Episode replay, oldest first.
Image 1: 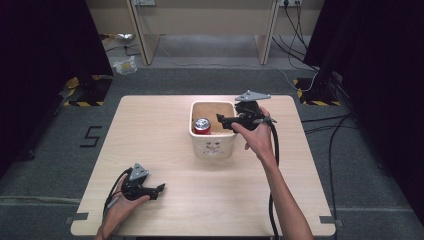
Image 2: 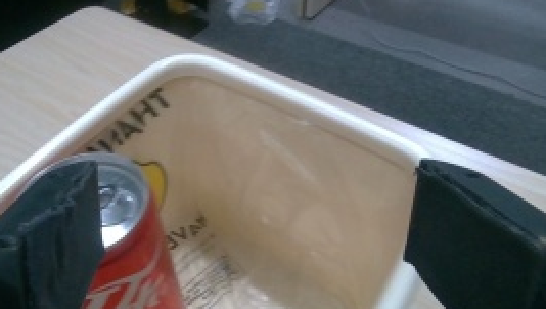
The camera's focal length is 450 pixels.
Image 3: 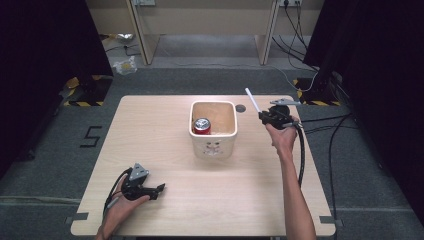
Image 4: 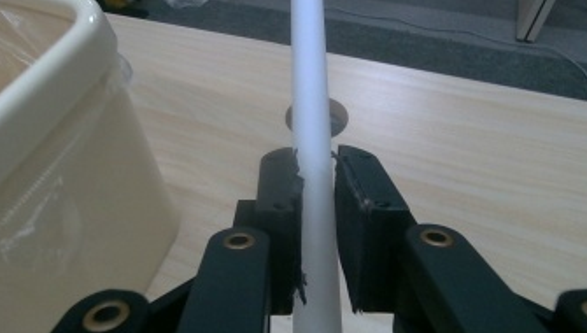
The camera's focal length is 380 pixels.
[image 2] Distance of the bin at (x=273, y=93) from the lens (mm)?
223
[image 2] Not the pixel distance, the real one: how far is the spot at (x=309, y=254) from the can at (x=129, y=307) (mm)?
134
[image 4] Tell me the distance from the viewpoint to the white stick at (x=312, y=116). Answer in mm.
103
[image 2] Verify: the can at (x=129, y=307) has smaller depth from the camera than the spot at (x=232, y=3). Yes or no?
Yes
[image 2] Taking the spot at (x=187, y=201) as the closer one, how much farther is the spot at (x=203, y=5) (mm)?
1268
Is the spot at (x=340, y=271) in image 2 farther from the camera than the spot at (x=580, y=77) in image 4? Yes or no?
No
